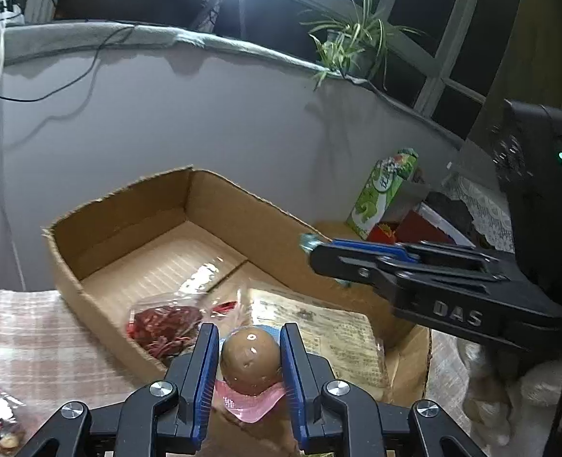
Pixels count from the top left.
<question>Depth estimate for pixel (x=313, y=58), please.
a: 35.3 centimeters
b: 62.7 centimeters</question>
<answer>b</answer>
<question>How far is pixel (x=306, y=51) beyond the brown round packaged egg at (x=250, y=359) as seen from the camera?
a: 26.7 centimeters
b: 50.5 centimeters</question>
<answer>b</answer>
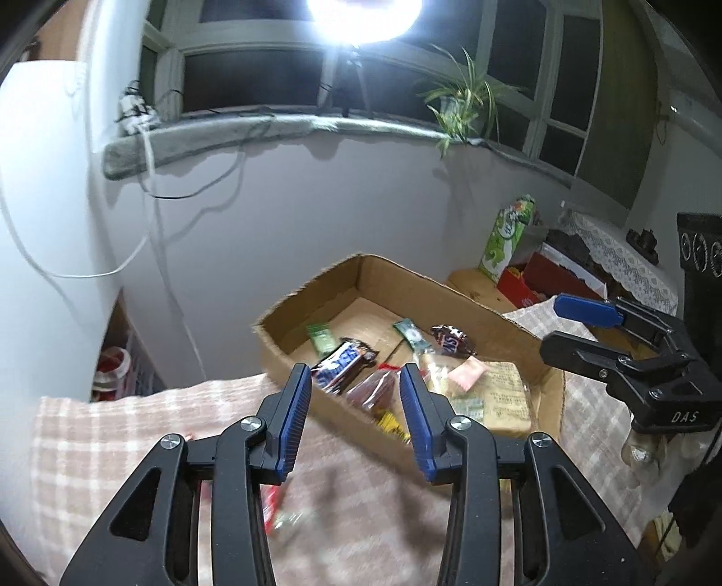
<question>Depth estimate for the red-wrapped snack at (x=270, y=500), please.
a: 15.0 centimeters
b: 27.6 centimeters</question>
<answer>a</answer>
